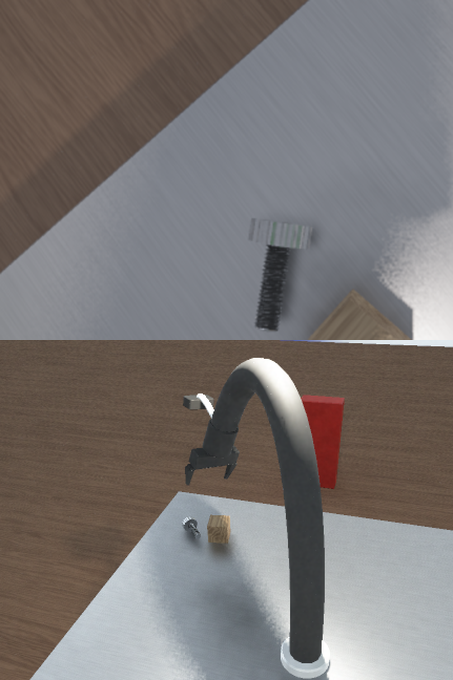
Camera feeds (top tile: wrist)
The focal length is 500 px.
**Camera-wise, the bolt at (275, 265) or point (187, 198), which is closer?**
the bolt at (275, 265)

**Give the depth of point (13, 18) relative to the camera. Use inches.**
47.5 inches

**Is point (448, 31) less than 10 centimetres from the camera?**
no

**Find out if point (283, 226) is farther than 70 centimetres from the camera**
no

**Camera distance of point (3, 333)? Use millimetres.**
372 millimetres

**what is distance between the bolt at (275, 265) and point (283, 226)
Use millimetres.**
28 millimetres

